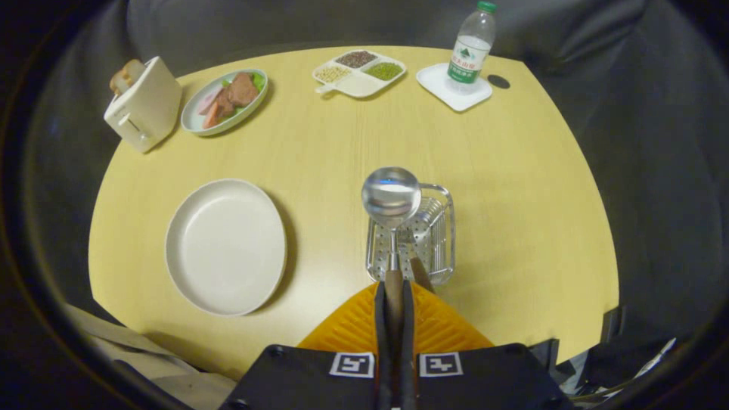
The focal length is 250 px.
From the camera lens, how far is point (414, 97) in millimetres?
417

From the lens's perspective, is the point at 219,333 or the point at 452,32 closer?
the point at 219,333

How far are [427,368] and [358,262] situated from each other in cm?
25.1

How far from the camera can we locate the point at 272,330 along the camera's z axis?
27.7 cm

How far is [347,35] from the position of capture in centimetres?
52.0

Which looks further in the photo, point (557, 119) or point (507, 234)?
point (557, 119)

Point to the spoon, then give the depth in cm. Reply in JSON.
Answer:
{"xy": [392, 197], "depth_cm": 19.6}

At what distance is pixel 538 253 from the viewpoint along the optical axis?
0.971 feet

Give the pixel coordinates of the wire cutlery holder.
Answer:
[430,233]

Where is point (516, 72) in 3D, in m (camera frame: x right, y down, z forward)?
(0.364, -0.376, 0.444)

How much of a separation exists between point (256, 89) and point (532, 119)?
573 millimetres

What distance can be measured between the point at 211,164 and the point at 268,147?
12.0 cm

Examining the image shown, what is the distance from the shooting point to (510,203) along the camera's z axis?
328 millimetres

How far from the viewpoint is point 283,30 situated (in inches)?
19.53

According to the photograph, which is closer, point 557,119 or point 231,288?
point 231,288

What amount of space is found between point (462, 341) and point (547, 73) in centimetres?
81.8

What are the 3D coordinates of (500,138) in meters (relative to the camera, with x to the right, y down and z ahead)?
(0.237, -0.134, 0.373)

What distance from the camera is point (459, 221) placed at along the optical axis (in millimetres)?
325

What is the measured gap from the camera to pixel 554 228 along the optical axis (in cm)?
30.6

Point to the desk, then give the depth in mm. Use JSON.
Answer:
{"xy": [528, 161], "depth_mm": 353}
